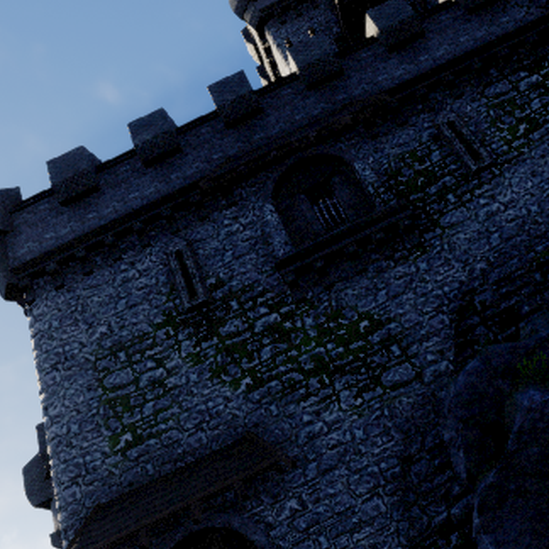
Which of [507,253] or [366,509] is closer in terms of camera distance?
[366,509]

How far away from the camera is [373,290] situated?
48.5 ft

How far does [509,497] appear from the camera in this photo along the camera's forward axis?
8141mm

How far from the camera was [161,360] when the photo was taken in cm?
1583

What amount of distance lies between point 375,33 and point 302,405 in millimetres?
13203

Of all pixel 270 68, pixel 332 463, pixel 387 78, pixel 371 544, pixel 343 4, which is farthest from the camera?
pixel 270 68

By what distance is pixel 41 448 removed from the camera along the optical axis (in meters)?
20.3

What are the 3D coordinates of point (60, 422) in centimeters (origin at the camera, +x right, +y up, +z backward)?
(-584, -418, -1582)

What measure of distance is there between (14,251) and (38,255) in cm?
102

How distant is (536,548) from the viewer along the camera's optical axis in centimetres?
766

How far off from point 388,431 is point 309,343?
10.9ft

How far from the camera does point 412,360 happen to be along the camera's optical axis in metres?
13.3

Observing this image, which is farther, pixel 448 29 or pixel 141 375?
pixel 448 29

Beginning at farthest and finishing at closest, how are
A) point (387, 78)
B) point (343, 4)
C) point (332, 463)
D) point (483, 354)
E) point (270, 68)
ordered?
point (270, 68) → point (343, 4) → point (387, 78) → point (332, 463) → point (483, 354)

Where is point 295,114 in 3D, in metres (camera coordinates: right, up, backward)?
(0.81, 5.19, -18.74)

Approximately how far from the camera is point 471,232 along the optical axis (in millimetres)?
14721

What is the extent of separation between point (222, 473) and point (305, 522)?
2.30 m

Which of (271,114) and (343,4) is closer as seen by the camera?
(271,114)

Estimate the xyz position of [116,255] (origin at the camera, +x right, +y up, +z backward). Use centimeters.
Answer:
(-485, 51, -1833)

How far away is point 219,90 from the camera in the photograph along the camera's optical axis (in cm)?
1967

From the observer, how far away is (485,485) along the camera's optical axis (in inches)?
333

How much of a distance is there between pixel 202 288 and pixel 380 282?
5261 millimetres

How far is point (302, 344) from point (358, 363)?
1.68 m
